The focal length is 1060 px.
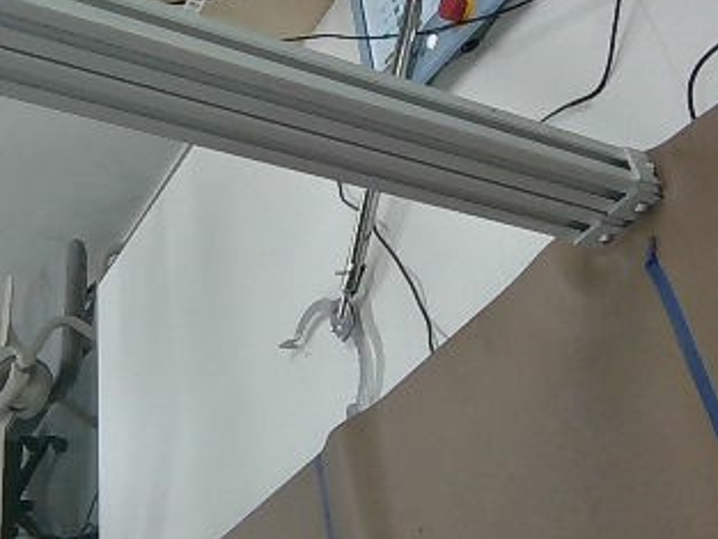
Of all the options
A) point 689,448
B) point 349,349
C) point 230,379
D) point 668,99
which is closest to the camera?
point 689,448

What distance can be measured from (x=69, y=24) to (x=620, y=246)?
37.1 centimetres

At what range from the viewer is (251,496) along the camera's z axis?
1.254 meters

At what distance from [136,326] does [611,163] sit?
1164 mm

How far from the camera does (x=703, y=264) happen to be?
61.2 centimetres

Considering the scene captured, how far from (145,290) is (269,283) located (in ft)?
1.396

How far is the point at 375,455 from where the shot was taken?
0.864m

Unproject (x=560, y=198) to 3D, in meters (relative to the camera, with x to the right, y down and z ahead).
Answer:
(0.119, -0.042, 0.628)

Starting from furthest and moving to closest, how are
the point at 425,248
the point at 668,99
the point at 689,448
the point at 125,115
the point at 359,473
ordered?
the point at 425,248
the point at 359,473
the point at 668,99
the point at 689,448
the point at 125,115

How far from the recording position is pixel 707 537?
0.584 m

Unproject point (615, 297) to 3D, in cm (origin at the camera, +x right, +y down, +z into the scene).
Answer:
(15.9, 1.7, 66.6)

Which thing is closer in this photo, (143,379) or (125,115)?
(125,115)

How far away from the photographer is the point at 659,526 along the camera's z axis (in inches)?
24.18

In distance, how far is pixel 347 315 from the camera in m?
1.109

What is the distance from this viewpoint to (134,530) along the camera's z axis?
4.999 ft

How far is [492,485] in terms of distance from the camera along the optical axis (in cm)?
73.8

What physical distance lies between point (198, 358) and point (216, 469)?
6.71 inches

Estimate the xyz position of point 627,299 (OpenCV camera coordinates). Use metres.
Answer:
(0.164, 0.018, 0.658)

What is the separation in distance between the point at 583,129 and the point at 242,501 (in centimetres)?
63.9

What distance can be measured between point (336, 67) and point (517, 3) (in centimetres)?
49.3

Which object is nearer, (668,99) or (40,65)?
(40,65)

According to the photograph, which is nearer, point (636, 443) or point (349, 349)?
point (636, 443)

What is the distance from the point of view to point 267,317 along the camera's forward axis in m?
1.292
